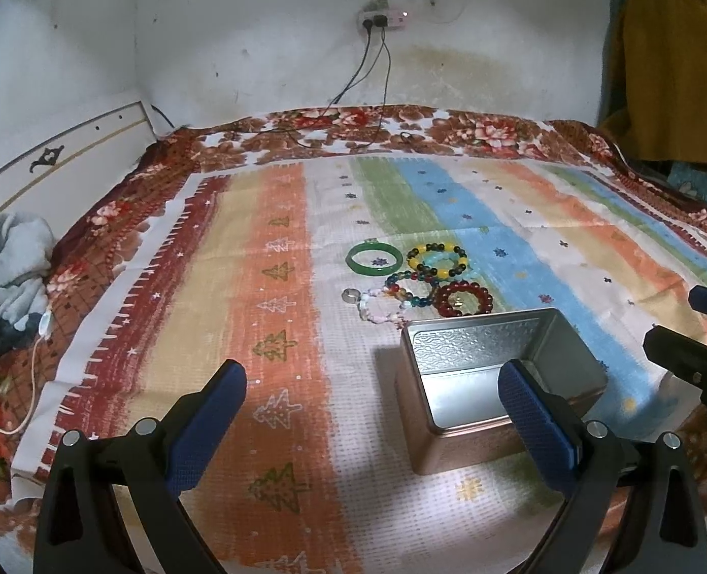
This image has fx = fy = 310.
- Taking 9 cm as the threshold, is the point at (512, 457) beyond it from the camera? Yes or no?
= Yes
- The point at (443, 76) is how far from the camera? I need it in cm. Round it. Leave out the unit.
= 99
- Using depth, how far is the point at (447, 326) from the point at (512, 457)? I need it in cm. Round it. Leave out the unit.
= 12
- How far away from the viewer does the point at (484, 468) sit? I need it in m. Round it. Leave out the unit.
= 0.19
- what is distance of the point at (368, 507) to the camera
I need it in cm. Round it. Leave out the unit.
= 18
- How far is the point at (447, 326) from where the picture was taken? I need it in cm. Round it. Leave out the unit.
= 23
